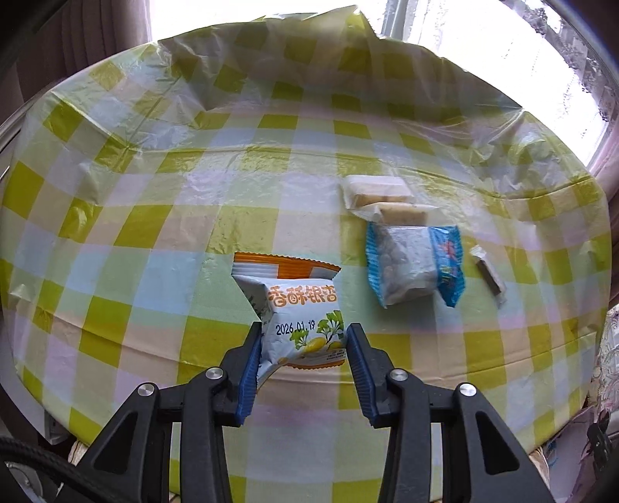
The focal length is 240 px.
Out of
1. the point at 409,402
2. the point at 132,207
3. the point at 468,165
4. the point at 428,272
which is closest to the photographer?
the point at 409,402

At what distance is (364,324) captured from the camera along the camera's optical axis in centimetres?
16.9

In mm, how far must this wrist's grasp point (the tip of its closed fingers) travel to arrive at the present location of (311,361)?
26

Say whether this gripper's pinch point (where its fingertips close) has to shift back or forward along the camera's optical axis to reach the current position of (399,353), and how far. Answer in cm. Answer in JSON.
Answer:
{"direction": "forward", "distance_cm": 2.9}

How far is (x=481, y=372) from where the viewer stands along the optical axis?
0.15 m

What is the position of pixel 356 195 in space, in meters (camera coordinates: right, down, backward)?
(0.048, -0.068, -0.215)

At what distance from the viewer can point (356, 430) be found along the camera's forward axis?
13.1 cm

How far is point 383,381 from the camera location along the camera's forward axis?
7.3 centimetres

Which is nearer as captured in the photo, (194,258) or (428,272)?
(428,272)

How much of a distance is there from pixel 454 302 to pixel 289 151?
246 millimetres

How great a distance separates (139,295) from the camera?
16.4 cm

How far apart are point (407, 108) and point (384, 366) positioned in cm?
48.1

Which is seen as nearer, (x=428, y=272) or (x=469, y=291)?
(x=428, y=272)

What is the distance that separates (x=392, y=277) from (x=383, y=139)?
0.847ft

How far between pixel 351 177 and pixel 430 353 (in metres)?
0.18

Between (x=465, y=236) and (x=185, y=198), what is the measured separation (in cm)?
31.0

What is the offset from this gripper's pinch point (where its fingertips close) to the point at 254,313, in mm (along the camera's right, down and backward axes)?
(-36, -2, -36)

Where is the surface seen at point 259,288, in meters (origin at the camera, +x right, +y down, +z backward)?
(-0.022, 0.010, -0.110)

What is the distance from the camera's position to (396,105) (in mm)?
366

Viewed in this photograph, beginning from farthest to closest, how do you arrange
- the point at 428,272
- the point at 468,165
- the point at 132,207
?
the point at 468,165
the point at 132,207
the point at 428,272

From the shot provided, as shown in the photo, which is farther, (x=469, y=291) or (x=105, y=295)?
(x=469, y=291)

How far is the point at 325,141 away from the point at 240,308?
0.813ft

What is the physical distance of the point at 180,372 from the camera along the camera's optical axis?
14.0 cm

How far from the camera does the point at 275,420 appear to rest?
132 mm

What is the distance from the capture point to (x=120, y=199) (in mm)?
215

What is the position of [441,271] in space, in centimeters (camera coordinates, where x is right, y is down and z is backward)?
(9.8, 0.2, -15.3)

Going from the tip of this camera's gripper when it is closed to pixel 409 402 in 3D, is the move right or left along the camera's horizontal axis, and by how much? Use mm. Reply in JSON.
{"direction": "right", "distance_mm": 33}
